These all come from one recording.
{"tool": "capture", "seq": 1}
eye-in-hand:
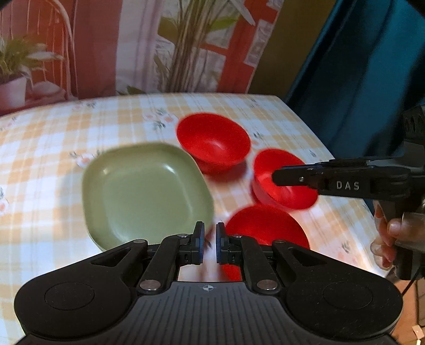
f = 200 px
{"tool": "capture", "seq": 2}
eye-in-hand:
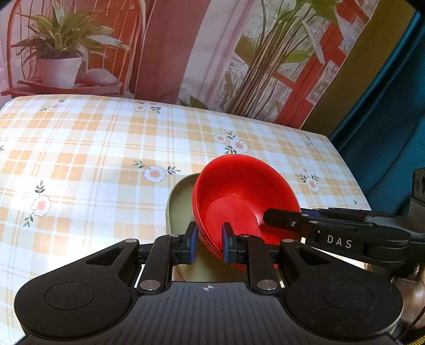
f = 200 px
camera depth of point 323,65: 374 millimetres.
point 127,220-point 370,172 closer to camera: Point 127,220.
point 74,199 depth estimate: 208 millimetres.
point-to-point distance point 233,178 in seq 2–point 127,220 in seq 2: 131 millimetres.
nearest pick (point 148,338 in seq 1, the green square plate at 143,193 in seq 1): Point 148,338 in seq 1.
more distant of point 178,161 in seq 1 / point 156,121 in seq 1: Point 156,121 in seq 1.
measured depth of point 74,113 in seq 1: 307 millimetres.
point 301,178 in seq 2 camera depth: 362 millimetres.
